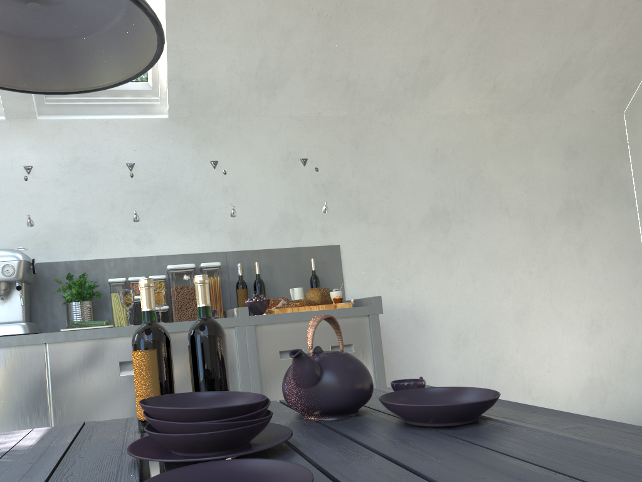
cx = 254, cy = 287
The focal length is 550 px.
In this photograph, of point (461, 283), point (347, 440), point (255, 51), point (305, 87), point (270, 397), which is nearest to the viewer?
point (347, 440)

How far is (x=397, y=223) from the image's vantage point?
12.3ft

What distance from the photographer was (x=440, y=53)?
3.57 m

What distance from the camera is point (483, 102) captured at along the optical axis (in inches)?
153

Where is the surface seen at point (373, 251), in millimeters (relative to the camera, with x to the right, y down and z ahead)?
(815, -247, 3709)

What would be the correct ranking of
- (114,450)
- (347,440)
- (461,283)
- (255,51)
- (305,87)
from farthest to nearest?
(461,283)
(305,87)
(255,51)
(114,450)
(347,440)

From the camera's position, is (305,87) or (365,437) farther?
(305,87)

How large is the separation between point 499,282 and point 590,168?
3.88ft

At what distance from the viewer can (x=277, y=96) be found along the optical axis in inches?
140

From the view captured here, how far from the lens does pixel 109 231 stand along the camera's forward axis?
338 cm

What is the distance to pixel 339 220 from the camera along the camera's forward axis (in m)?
3.68

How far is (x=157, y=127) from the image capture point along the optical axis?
3.49 meters

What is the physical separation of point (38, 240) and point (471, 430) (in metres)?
2.91

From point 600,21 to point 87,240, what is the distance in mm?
3657

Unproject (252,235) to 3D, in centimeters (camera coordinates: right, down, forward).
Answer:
(0, -34, 355)

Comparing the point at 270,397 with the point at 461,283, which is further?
the point at 461,283

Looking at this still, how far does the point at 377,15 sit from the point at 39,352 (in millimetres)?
2761

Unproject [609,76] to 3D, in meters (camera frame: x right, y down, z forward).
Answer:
(2.58, -1.52, 3.95)

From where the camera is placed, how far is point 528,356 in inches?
152

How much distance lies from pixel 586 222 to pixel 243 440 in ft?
13.4

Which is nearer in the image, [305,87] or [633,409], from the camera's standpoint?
[305,87]

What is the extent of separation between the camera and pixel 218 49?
3282mm

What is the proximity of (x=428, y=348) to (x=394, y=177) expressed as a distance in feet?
3.89
